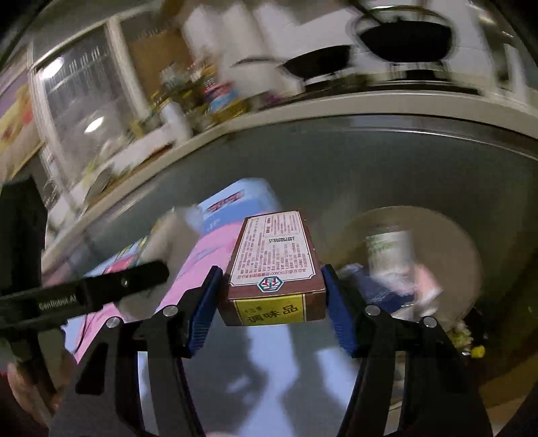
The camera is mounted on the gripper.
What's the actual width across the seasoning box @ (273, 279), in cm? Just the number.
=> 5.4
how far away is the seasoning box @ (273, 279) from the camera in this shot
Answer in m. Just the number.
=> 0.107
